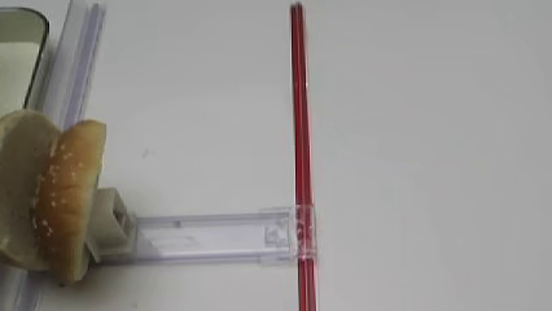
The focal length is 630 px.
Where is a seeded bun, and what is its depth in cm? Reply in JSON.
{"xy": [66, 187], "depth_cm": 32.1}
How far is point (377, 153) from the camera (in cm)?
44.3
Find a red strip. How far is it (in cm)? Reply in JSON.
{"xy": [307, 310], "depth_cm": 37.5}
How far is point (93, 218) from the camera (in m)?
0.36
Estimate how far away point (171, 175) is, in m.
0.43
